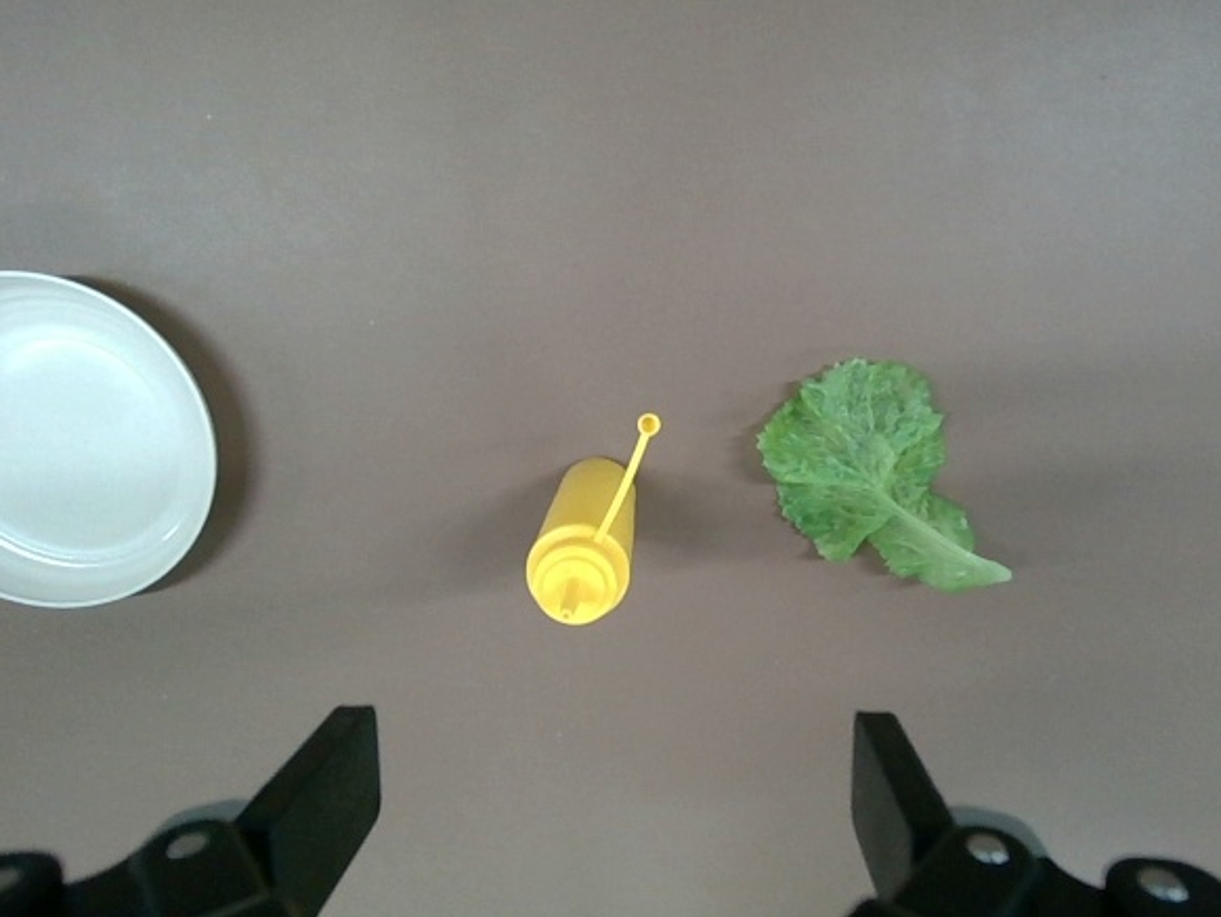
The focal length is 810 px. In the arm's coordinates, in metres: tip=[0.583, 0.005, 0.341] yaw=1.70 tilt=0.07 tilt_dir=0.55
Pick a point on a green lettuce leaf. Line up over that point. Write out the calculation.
Green lettuce leaf: pixel (854, 448)
Going straight down, the gripper lands at: (638, 434)
Gap right in the picture ≈ 0.129 m
Gap up in the picture ≈ -0.007 m
Picture right, in the arm's axes = (cos(yaw), sin(yaw)) = (cos(1.70), sin(1.70)) = (-0.129, 0.992)
Picture up, in the arm's axes = (-sin(yaw), cos(yaw)) = (-0.992, -0.129)
Move = gap right × picture right + gap up × picture up = 0.129 × (-0.129, 0.992) + (-0.007) × (-0.992, -0.129) = (-0.010, 0.129) m
Goal = tip + move = (0.583, 0.005) + (-0.010, 0.129) = (0.573, 0.134) m
Distance to move = √((-0.010)² + 0.129²) = 0.129 m
Lined up to begin with (within 0.02 m)? 0.129 ≥ 0.02, so no
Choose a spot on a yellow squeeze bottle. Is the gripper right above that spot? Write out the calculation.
Yellow squeeze bottle: pixel (584, 546)
Going straight down, the gripper lands at: (638, 434)
Gap right in the picture ≈ -0.023 m
Gap up in the picture ≈ -0.024 m
Picture right, in the arm's axes = (cos(yaw), sin(yaw)) = (cos(1.70), sin(1.70)) = (-0.129, 0.992)
Picture up, in the arm's axes = (-sin(yaw), cos(yaw)) = (-0.992, -0.129)
Move = gap right × picture right + gap up × picture up = -0.023 × (-0.129, 0.992) + (-0.024) × (-0.992, -0.129) = (0.027, -0.020) m
Goal = tip + move = (0.583, 0.005) + (0.027, -0.020) = (0.610, -0.015) m
Distance to move = √(0.027² + (-0.020)²) = 0.034 m
Lined up (within 0.02 m)? 0.034 ≥ 0.02, so no
